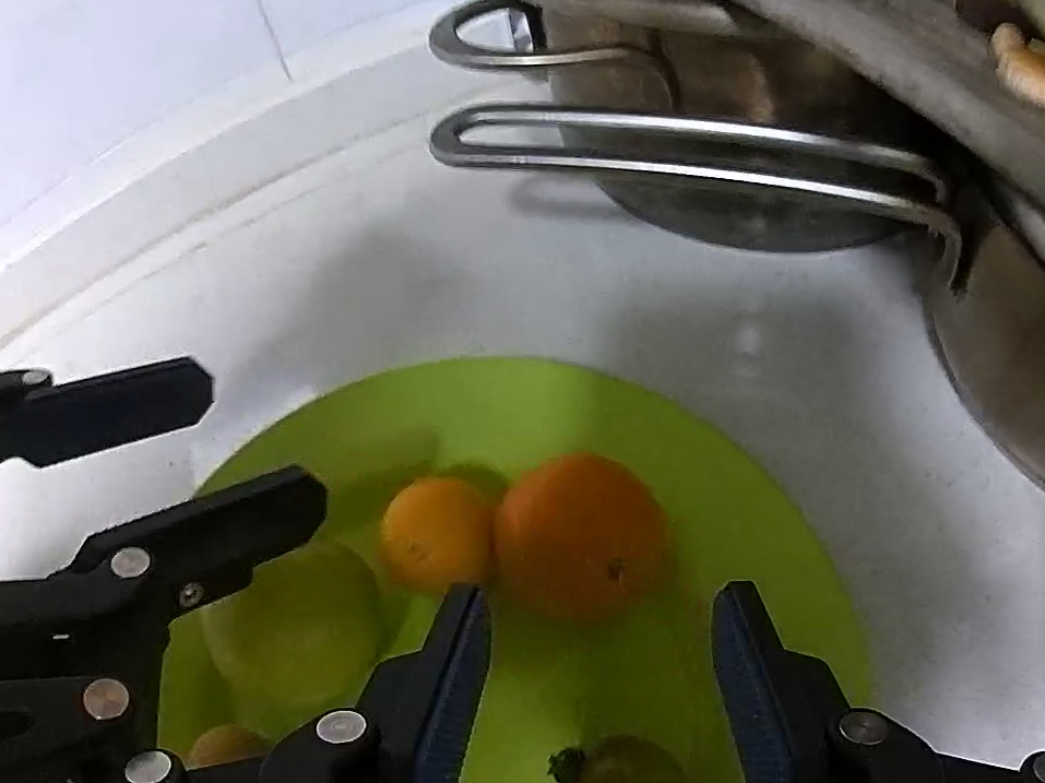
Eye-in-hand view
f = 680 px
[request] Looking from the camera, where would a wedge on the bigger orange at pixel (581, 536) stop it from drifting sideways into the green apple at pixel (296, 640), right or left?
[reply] left
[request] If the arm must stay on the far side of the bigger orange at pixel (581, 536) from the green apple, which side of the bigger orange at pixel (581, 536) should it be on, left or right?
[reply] right
